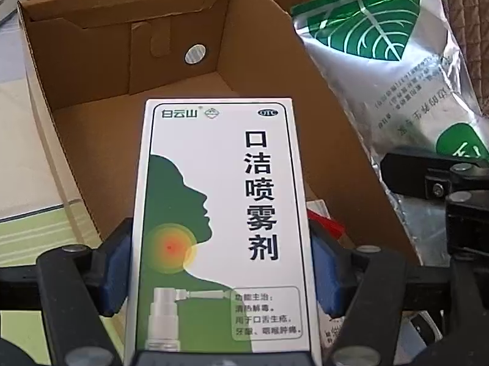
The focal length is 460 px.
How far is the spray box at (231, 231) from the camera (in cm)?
13.7
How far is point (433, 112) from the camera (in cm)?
17.0
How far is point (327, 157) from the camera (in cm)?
37.8
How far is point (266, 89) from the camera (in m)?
0.43
